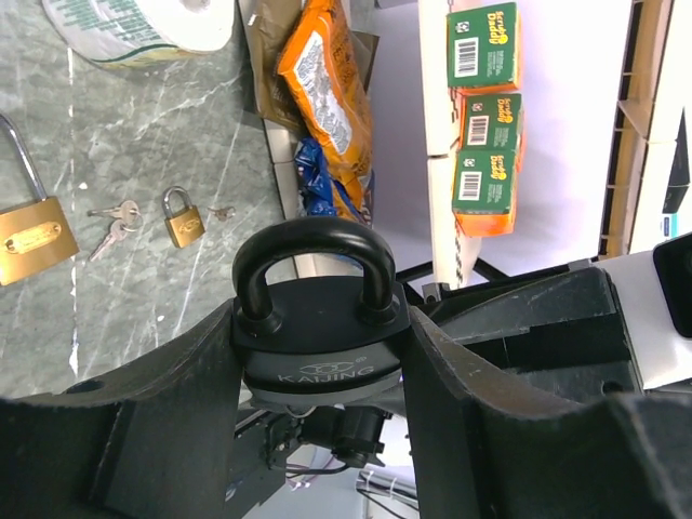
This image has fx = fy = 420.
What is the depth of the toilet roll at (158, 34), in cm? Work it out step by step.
Actual size ≈ 12.1 cm
Opposite edges: (61, 34), (230, 34)
Size in the image = 230 - 61 = 169 px
Distance from the camera = focal length * actual size / size in the image = 420 * 12.1 / 169 = 30.1 cm
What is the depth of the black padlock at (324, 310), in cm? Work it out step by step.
Actual size ≈ 5.2 cm
Opposite edges: (233, 312), (408, 310)
Size in the image = sqrt((408 - 233)^2 + (312 - 310)^2) = 175 px
Distance from the camera = focal length * actual size / size in the image = 420 * 5.2 / 175 = 12.5 cm
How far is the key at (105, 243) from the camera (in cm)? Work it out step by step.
Actual size ≈ 4.2 cm
Opposite edges: (89, 260), (125, 224)
Size in the image = sqrt((125 - 89)^2 + (260 - 224)^2) = 51 px
Distance from the camera = focal length * actual size / size in the image = 420 * 4.2 / 51 = 34.6 cm
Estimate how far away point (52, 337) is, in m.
0.320
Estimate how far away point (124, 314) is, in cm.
37.6
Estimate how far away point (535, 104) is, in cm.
76.2
